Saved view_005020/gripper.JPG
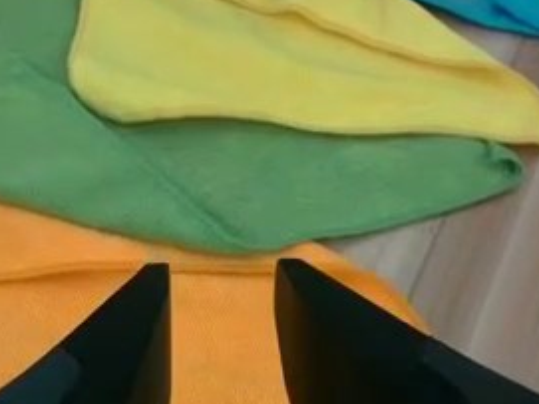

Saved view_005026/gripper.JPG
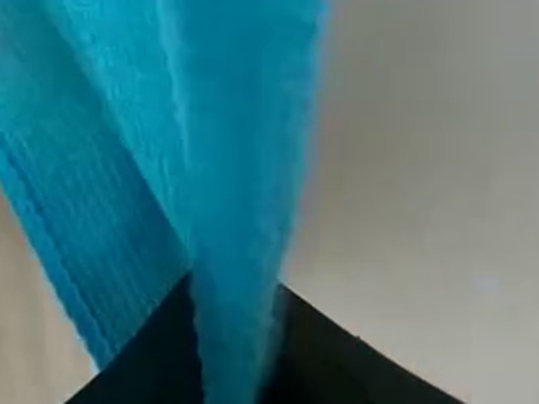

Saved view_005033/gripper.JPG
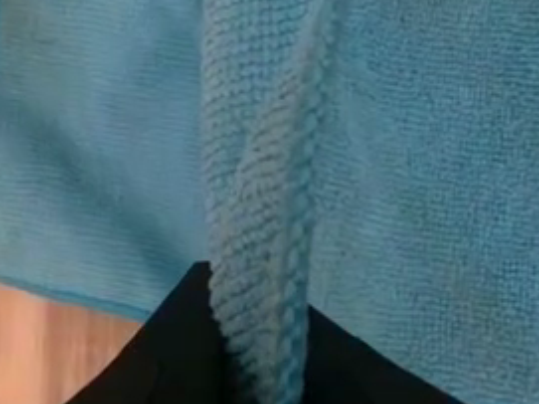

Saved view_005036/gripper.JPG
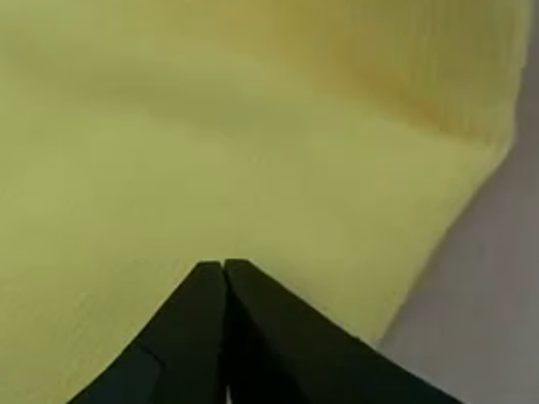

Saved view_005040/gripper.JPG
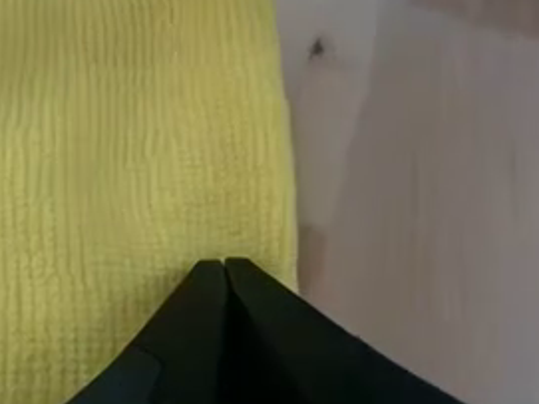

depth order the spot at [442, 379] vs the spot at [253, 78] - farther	spot at [253, 78]
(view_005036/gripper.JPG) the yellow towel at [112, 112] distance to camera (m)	0.131
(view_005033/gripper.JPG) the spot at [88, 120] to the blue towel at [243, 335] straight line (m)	0.130
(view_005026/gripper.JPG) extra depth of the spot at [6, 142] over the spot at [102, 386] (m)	0.046
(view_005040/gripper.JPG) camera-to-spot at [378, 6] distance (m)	0.148
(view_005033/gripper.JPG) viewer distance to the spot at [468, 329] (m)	0.196
